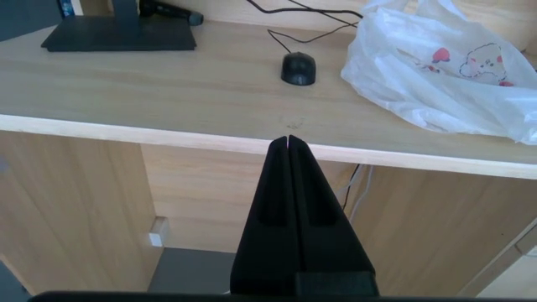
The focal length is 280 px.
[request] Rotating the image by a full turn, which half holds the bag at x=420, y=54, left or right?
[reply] right
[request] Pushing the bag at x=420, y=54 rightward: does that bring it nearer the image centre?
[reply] no
